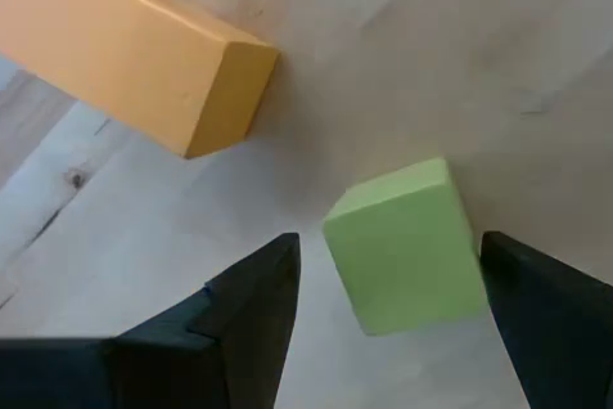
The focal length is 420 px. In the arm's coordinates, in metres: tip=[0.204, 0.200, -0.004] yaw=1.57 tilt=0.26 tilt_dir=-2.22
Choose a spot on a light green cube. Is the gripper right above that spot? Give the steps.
Light green cube: at (404, 248)
Spot straight below the gripper: (397, 254)
Error right in the picture ≈ 0.004 m
Error up in the picture ≈ 0.009 m
Picture right, in the arm's axes = (cos(yaw), sin(yaw)) = (cos(1.57), sin(1.57)) = (0.001, 1.000)
Picture up, in the arm's axes = (-sin(yaw), cos(yaw)) = (-1.000, 0.001)
Move = error right · picture right + error up · picture up = 0.004 · (0.001, 1.000) + 0.009 · (-1.000, 0.001) = (-0.009, 0.004) m
Target = tip + move = (0.204, 0.200) + (-0.009, 0.004) = (0.195, 0.204) m
Length of the move = √((-0.009)² + 0.004²) = 0.010 m
Lined up (within 0.02 m)? 0.010 < 0.02, so yes
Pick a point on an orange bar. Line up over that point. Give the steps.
Orange bar: at (125, 41)
Spot straight below the gripper: (397, 254)
Error right in the picture ≈ -0.058 m
Error up in the picture ≈ 0.053 m
Picture right, in the arm's axes = (cos(yaw), sin(yaw)) = (cos(1.57), sin(1.57)) = (0.001, 1.000)
Picture up, in the arm's axes = (-sin(yaw), cos(yaw)) = (-1.000, 0.001)
Move = error right · picture right + error up · picture up = -0.058 · (0.001, 1.000) + 0.053 · (-1.000, 0.001) = (-0.053, -0.058) m
Target = tip + move = (0.204, 0.200) + (-0.053, -0.058) = (0.151, 0.142) m
Length of the move = √((-0.053)² + (-0.058)²) = 0.079 m
Lined up before moving (within 0.02 m)? 0.079 ≥ 0.02, so no
